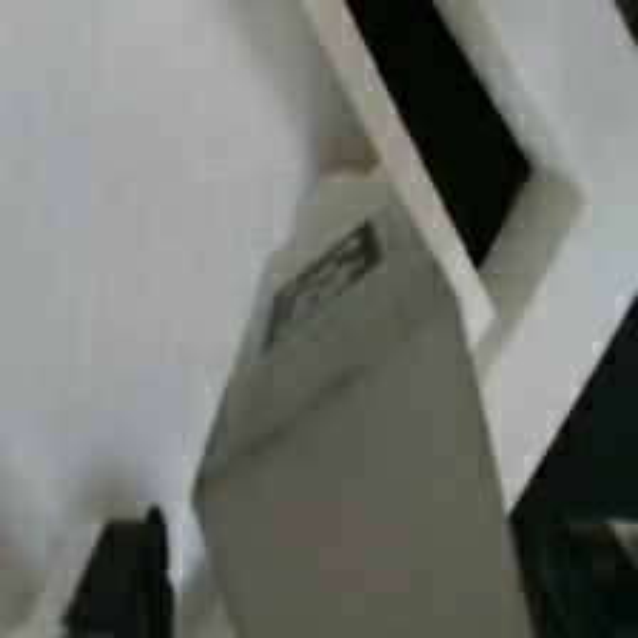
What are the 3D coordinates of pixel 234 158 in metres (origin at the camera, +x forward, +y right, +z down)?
(0.131, -0.026, -0.026)

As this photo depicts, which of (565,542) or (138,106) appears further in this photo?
(138,106)

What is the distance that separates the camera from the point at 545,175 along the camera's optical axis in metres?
0.124

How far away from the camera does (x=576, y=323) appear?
0.112m

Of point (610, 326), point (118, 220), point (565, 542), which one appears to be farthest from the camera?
point (118, 220)

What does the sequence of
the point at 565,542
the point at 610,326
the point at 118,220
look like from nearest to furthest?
1. the point at 565,542
2. the point at 610,326
3. the point at 118,220

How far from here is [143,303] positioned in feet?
0.452

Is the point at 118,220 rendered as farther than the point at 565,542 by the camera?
Yes

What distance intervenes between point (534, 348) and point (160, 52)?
0.358 ft

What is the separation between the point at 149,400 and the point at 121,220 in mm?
33

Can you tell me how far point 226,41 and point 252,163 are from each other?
0.020m

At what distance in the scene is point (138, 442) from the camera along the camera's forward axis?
0.477 feet

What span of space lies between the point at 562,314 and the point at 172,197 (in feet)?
0.353

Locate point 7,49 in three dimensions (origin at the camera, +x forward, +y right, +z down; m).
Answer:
(0.127, -0.089, -0.042)

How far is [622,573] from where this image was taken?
0.073m

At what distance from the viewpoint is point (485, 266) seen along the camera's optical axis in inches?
5.19

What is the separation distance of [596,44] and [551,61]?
0.034 feet

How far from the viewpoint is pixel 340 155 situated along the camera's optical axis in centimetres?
13.1

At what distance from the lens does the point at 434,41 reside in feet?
0.412

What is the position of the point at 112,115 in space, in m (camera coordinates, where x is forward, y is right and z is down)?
(0.129, -0.060, -0.032)

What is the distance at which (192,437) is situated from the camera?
145 mm

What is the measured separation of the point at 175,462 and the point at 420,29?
106mm
